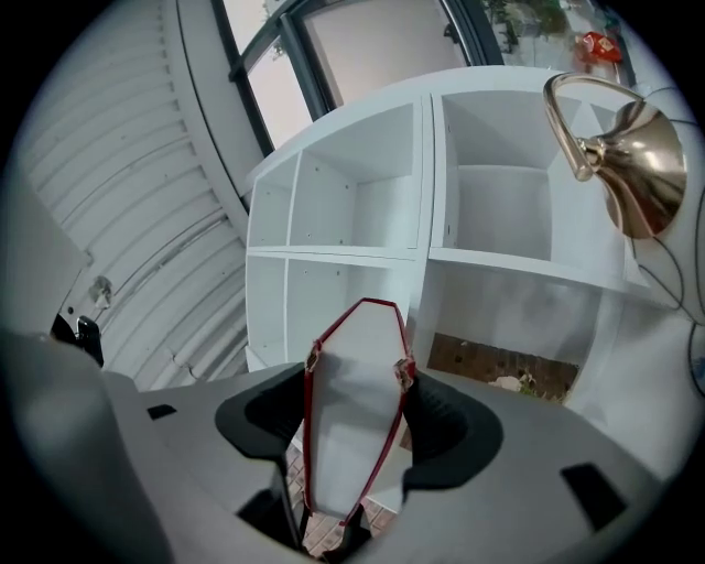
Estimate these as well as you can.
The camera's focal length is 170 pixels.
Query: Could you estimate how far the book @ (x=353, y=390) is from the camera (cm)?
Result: 9.1 cm
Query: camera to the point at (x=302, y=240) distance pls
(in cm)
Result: 43.9 cm
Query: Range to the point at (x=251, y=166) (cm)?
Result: 116.5 cm
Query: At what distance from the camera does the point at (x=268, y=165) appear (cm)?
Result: 81.7 cm
